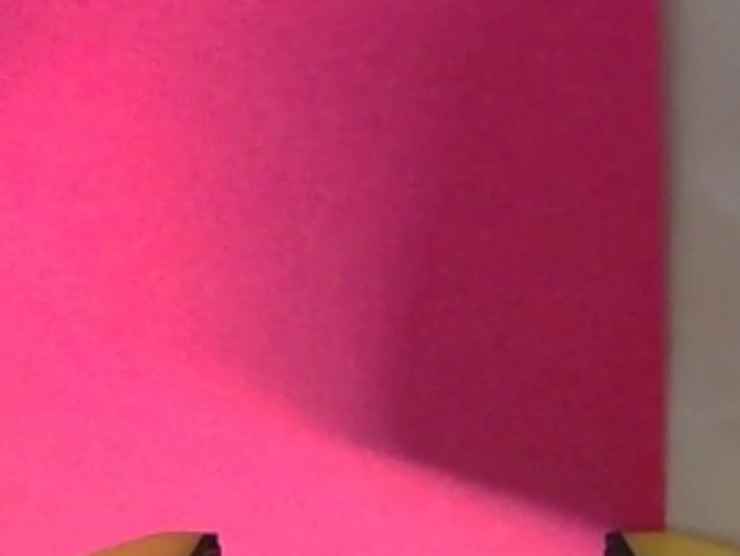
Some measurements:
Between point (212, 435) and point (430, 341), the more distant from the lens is point (212, 435).
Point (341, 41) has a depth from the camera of 9.2 cm.
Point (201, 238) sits 11.0 cm from the camera.
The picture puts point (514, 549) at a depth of 10.1 cm.
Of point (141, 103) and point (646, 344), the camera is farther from point (141, 103).
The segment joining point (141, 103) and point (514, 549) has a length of 5.7 cm.
